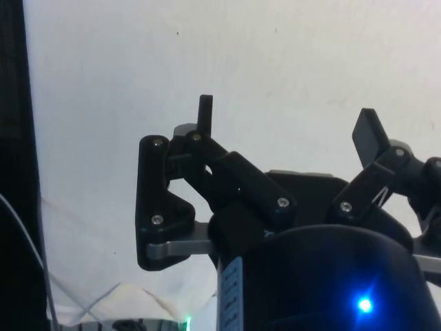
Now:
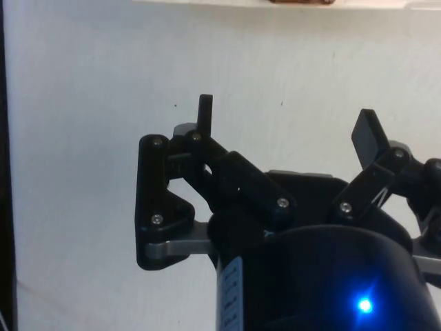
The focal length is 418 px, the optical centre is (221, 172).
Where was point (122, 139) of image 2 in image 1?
[130, 69]
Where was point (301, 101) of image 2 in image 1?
[293, 29]
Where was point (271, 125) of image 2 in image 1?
[266, 53]
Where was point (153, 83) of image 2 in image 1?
[156, 14]
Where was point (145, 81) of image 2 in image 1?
[148, 12]
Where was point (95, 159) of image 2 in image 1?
[106, 89]
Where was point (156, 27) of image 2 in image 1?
out of view
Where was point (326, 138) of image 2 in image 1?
[317, 65]
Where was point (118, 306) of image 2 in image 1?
[132, 225]
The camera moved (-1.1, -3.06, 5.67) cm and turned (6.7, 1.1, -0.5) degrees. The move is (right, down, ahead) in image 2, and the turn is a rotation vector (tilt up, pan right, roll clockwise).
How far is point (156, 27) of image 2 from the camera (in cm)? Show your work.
In image 1: out of view, so can't triangulate
Depth: about 42.5 cm
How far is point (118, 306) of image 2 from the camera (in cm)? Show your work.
In image 1: (132, 225)
Lens distortion: small
Corrected for the turn = (132, 225) rotated by (-6.7, -1.1, 0.5) degrees = (121, 275)
Disparity in y = 275 - 306 = -31 px
Pixels from centre = 275 - 172 = 103 px
Depth = (focal length * move down - pixels from centre * move ahead) / disparity = (418 * (-3.06) - 103 * 5.67) / (-31) = (-1279.08 - 584.01) / (-31) = -1863.09 / (-31) = 60.1 cm
